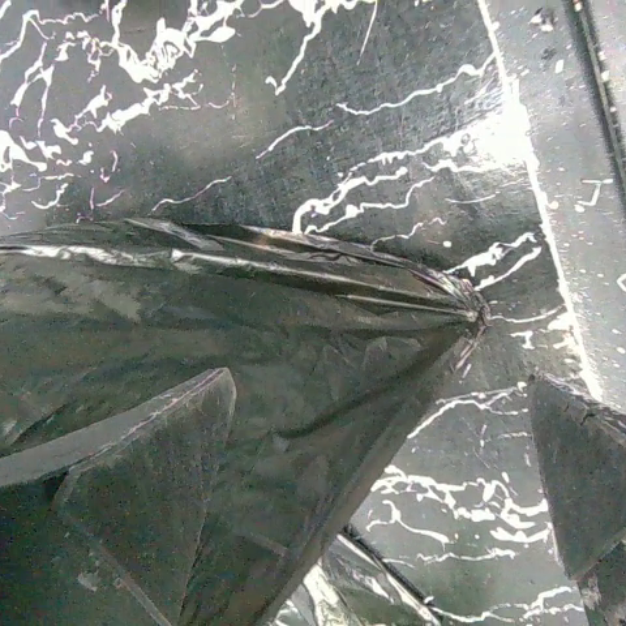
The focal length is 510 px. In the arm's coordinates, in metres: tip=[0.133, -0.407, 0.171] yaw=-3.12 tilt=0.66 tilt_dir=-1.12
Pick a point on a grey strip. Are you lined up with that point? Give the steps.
Grey strip: at (616, 196)
Going straight down, the gripper lands at: (462, 283)
Gap right in the image ≈ 0.077 m
Gap up in the image ≈ 0.050 m
Image right, in the arm's axes = (cos(yaw), sin(yaw)) = (cos(-3.12), sin(-3.12)) = (-1.000, -0.022)
Image up, in the arm's axes = (-sin(yaw), cos(yaw)) = (0.022, -1.000)
Move = gap right × image right + gap up × image up = 0.077 × (-1.000, -0.022) + 0.050 × (0.022, -1.000) = (-0.076, -0.052) m
Target = tip + move = (0.133, -0.407) + (-0.076, -0.052) = (0.057, -0.459) m
Distance to move = √((-0.076)² + (-0.052)²) = 0.092 m
Lined up (within 0.02 m)? 0.092 ≥ 0.02, so no
